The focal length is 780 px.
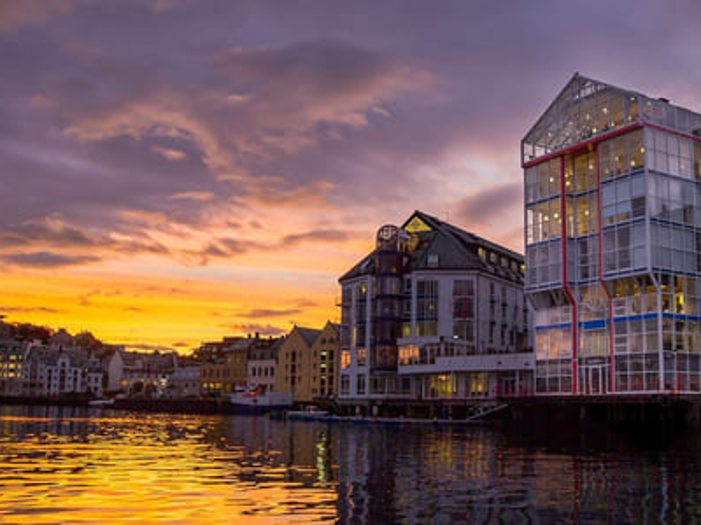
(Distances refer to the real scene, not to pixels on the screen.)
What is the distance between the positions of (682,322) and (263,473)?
138 feet

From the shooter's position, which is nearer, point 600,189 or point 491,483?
point 491,483

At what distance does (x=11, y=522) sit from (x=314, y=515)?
6.95 meters

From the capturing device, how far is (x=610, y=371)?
62.8 m

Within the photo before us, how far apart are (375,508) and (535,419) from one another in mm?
46840

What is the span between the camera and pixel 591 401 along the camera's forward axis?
6024cm

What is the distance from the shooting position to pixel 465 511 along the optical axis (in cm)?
2022

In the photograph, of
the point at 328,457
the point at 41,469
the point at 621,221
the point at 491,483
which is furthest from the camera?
the point at 621,221

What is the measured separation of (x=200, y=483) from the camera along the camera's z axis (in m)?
26.8

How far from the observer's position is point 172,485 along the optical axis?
26.3 m

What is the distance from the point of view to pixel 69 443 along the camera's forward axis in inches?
1927

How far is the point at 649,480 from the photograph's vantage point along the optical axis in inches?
1102

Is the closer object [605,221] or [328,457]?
[328,457]

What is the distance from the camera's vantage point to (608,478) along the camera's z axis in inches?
1126

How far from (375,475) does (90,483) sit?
1001 centimetres

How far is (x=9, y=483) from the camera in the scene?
26.3 m

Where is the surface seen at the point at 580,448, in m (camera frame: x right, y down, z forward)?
(13.68, 11.09, 45.74)

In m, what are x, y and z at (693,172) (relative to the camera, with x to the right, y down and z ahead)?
(28.74, -7.58, 64.02)

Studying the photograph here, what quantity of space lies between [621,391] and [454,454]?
87.9 feet

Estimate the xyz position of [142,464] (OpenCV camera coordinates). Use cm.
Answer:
(-886, 868, 3427)

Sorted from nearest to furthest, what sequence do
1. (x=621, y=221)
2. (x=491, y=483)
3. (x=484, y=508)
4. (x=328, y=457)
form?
(x=484, y=508)
(x=491, y=483)
(x=328, y=457)
(x=621, y=221)

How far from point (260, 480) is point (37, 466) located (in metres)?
10.8
